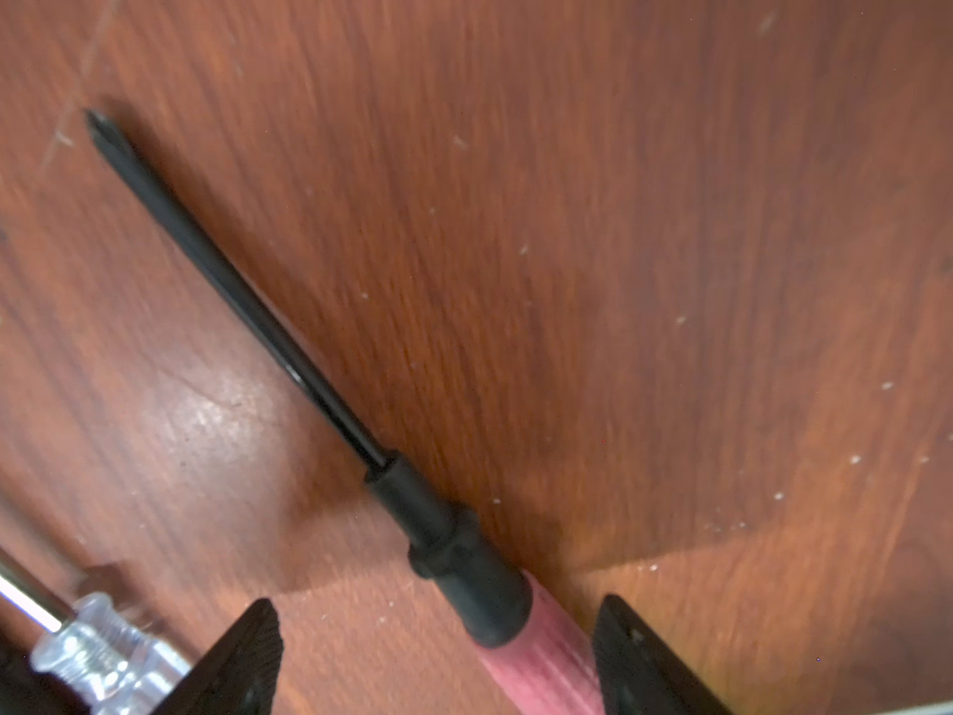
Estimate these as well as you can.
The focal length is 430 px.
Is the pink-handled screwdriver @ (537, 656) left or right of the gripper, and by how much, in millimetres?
right by 19 mm

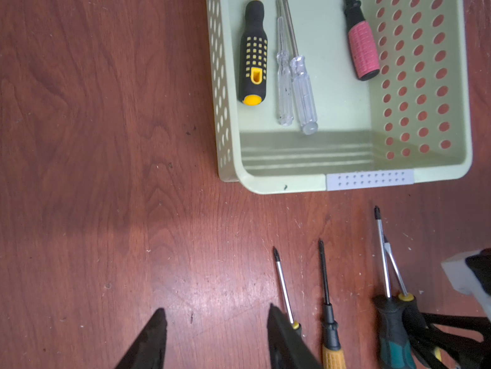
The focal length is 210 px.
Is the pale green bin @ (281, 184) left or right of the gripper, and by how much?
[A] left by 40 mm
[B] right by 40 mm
B

